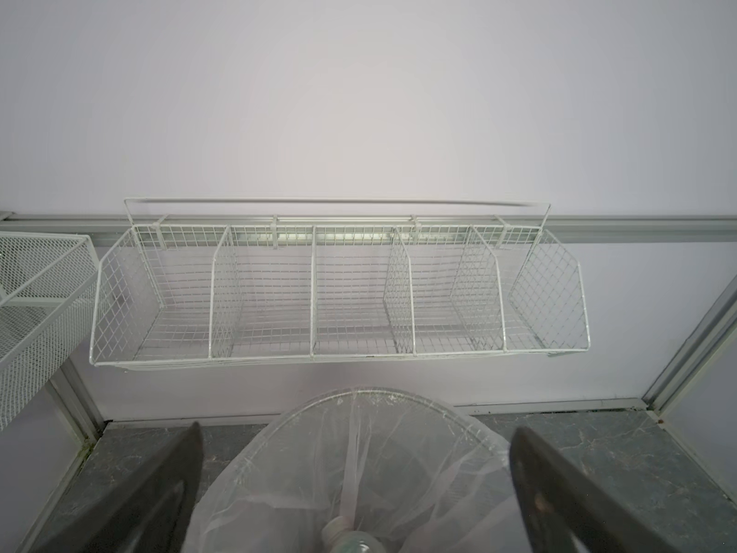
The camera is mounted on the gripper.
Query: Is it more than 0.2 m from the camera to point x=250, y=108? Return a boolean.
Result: True
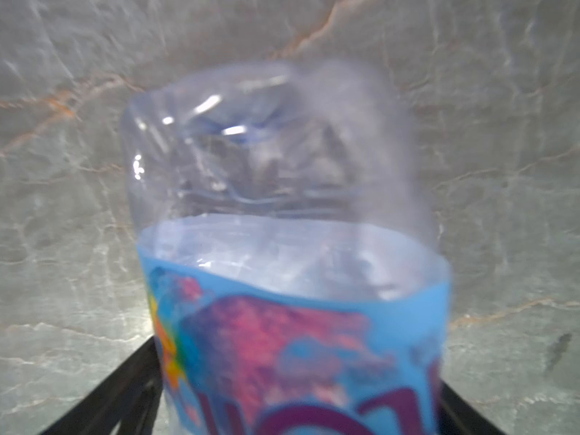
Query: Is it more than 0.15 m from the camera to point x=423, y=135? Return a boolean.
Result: False
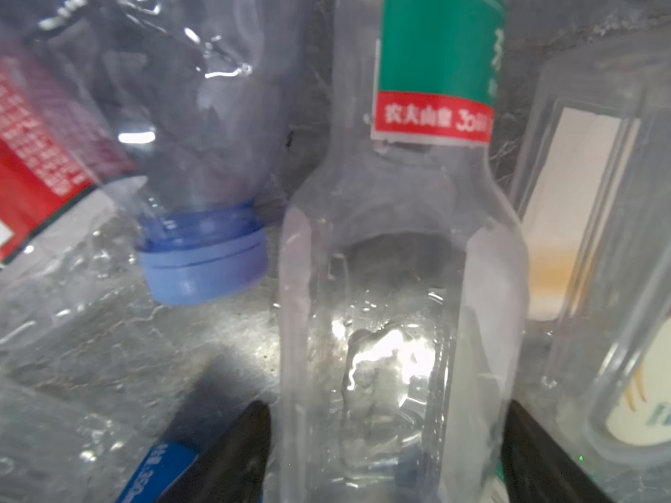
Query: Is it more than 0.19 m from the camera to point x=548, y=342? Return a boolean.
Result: False
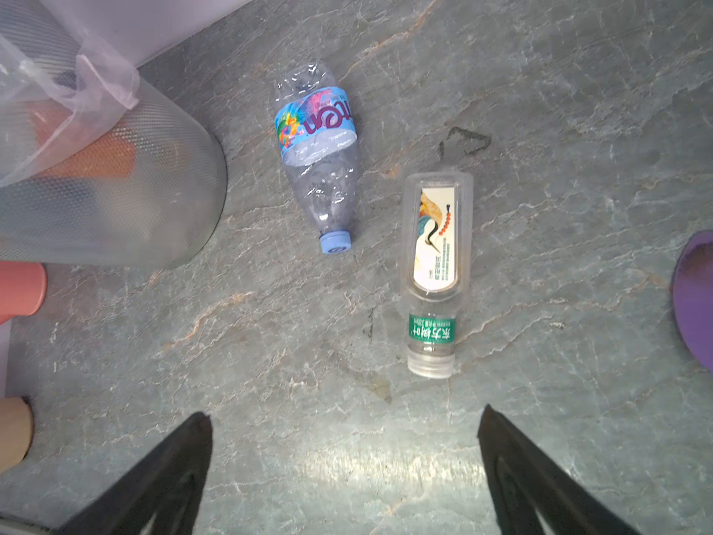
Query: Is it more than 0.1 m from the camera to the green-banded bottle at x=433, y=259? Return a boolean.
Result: True
